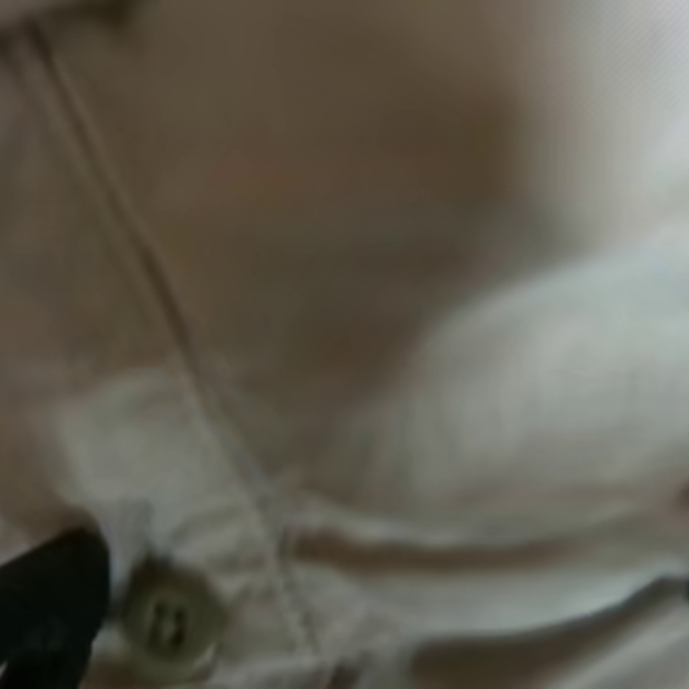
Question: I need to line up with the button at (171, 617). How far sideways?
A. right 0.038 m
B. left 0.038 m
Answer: B

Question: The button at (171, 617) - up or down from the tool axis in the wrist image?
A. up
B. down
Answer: B

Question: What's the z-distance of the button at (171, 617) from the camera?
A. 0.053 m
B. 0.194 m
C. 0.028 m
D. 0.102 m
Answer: D

